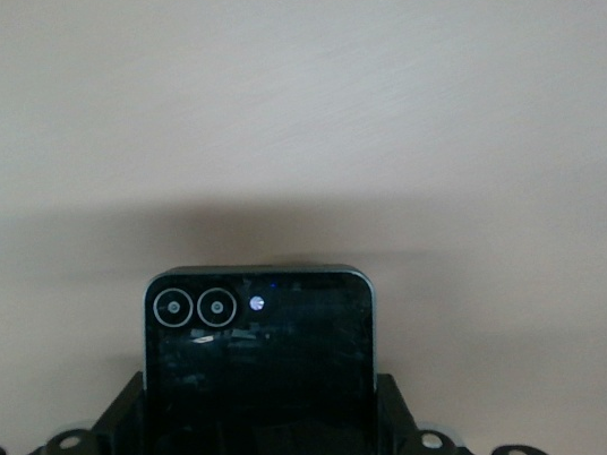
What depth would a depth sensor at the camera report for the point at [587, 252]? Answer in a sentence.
The point at [587, 252] appears at a camera distance of 18.5 cm.
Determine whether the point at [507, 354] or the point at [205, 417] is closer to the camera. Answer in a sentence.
Comparing how far the point at [507, 354] and the point at [205, 417] are from the camera, the nearer is the point at [205, 417].
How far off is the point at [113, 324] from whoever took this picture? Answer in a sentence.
Measured from the camera, the point at [113, 324] is 18.0 cm away.
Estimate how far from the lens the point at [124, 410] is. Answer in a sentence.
The distance between the lens and the point at [124, 410] is 12.6 cm.
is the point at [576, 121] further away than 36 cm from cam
nope
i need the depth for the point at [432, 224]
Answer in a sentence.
In this image, the depth of the point at [432, 224] is roughly 18.0 cm.
